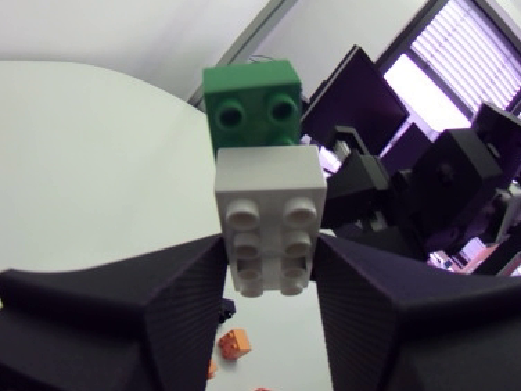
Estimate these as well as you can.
- the green brick located at [251, 104] breadth: 2.9 cm.
- the white brick located at [273, 222] depth from viewpoint: 9.5 cm.
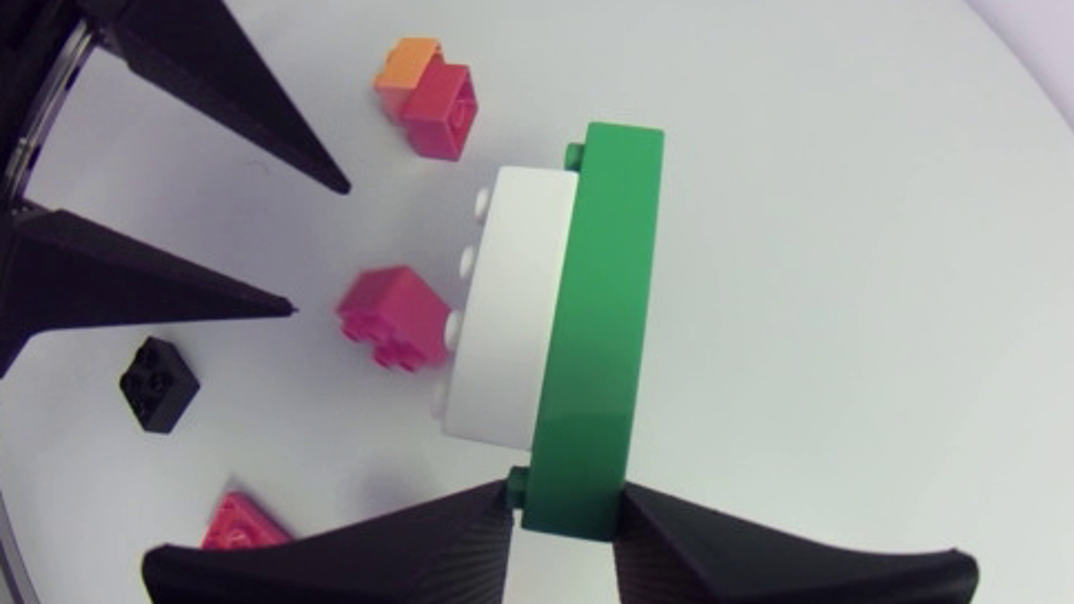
- the white brick breadth: 2.2 cm.
- the long green plate depth from viewpoint: 11.9 cm.
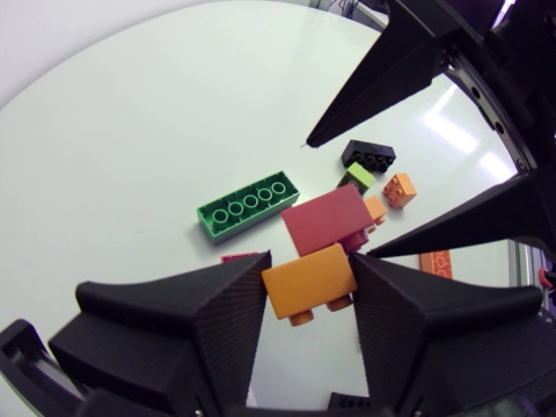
- the red brick located at [326, 218] breadth: 1.8 cm.
- the orange brick located at [309, 287] depth from viewpoint: 8.9 cm.
